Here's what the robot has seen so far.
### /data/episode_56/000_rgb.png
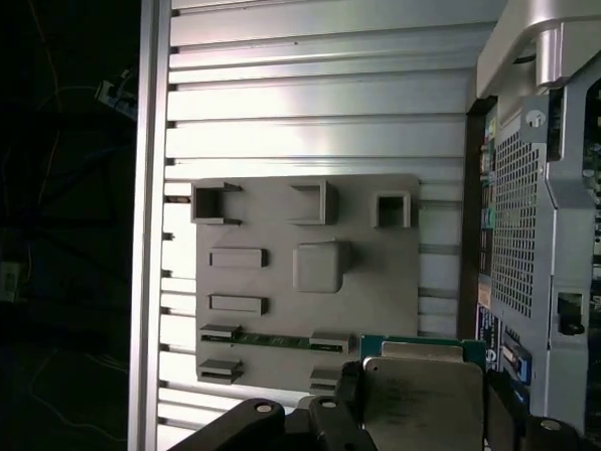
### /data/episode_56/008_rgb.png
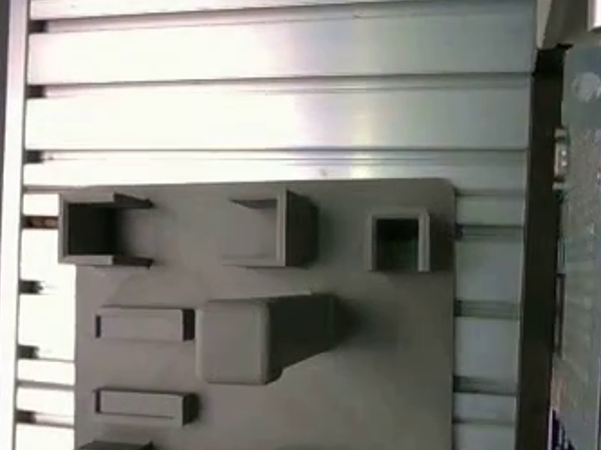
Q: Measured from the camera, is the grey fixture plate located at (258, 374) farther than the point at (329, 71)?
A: Nope.
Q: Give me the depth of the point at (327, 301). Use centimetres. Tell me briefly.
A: Close to 36.5 cm.
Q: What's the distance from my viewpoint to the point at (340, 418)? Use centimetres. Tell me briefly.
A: About 37.3 cm.
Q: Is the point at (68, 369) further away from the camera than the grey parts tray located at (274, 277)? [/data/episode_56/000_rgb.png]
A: Yep.
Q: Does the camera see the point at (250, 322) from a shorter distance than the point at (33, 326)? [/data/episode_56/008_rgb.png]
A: Yep.
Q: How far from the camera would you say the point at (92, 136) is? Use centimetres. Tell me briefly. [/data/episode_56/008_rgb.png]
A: Close to 43.2 cm.
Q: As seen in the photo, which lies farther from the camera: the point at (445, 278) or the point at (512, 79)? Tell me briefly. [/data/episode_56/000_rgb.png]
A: The point at (445, 278) sits farther back.
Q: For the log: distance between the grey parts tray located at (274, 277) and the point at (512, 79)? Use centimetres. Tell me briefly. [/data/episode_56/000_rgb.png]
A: About 25.5 cm apart.
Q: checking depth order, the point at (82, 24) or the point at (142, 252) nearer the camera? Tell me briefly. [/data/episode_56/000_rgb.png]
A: The point at (142, 252) is nearer the lens.
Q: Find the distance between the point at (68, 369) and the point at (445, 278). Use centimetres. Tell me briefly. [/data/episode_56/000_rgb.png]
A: It comes to 143.2 cm.
